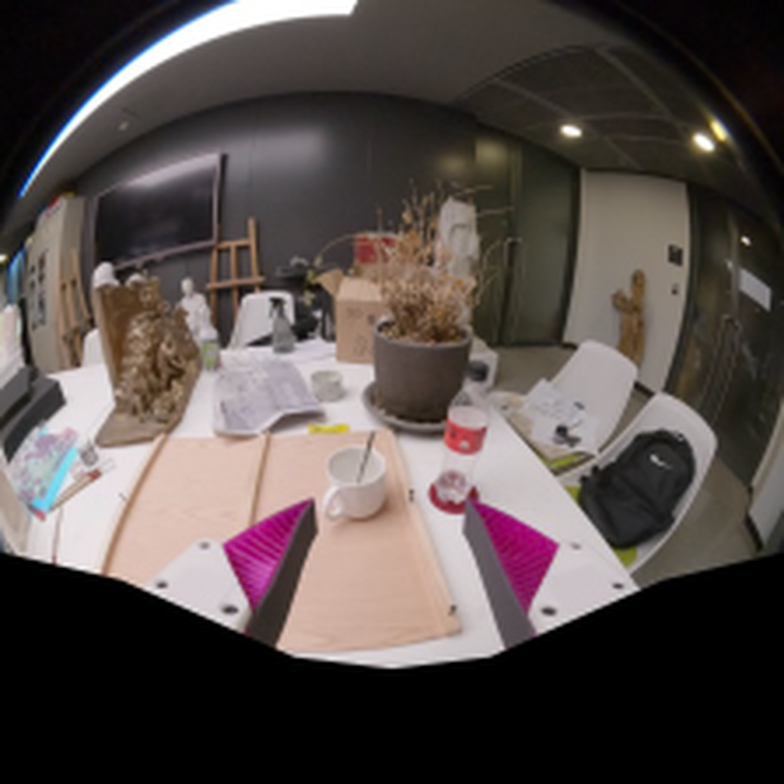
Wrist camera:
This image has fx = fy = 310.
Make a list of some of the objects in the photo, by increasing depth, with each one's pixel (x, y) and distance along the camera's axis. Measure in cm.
wooden board: [376, 582]; 35.2 cm
clear bottle with red label: [467, 421]; 40.1 cm
white mug: [351, 495]; 40.9 cm
potted dried plant: [425, 334]; 64.5 cm
cardboard box: [358, 306]; 91.7 cm
spray bottle: [285, 341]; 105.0 cm
white chair: [600, 379]; 116.7 cm
white chair: [253, 323]; 186.1 cm
wooden easel: [215, 285]; 212.3 cm
wooden statue: [631, 306]; 235.0 cm

